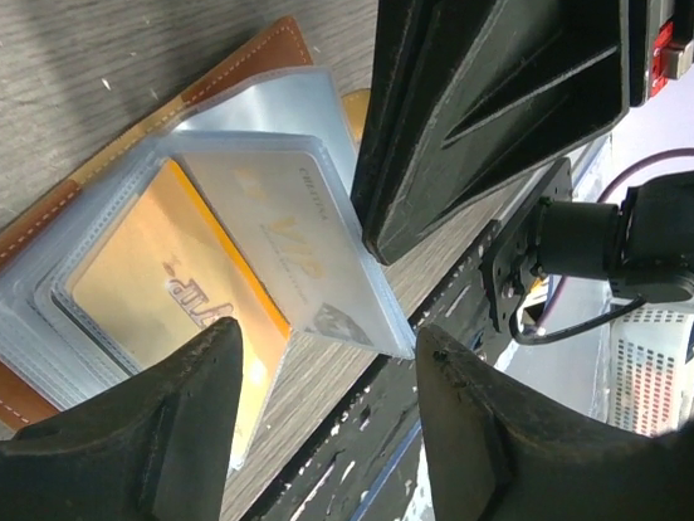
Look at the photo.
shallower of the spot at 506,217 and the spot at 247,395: The spot at 247,395.
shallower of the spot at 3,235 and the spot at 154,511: The spot at 154,511.
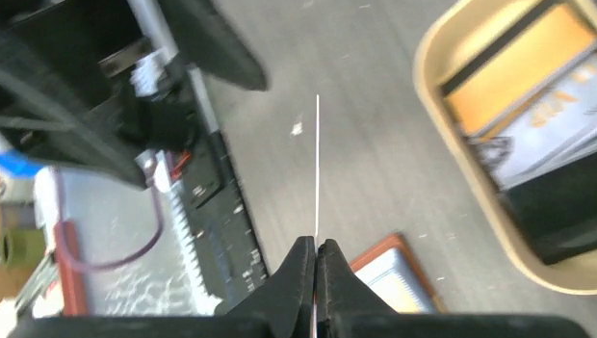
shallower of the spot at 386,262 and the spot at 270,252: The spot at 386,262.
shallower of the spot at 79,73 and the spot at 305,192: The spot at 79,73.
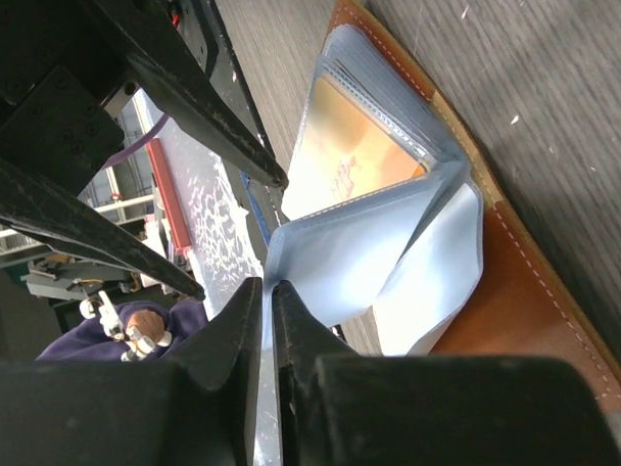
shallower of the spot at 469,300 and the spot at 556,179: The spot at 556,179.
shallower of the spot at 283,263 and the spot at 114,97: The spot at 283,263.
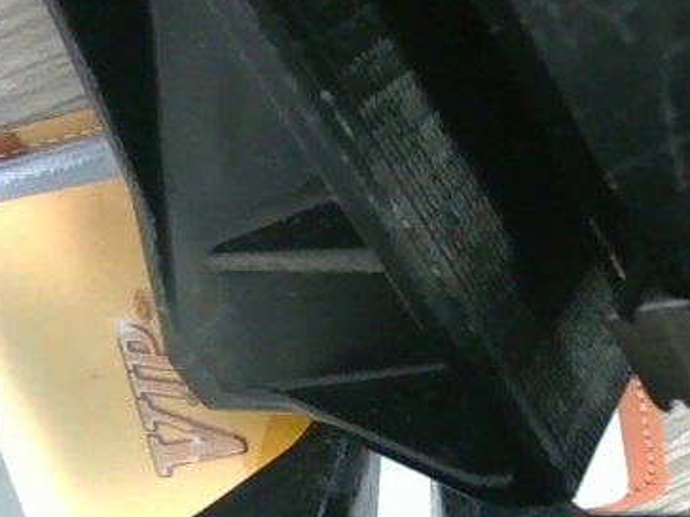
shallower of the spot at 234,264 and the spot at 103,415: The spot at 234,264.
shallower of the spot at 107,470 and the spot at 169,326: The spot at 169,326.
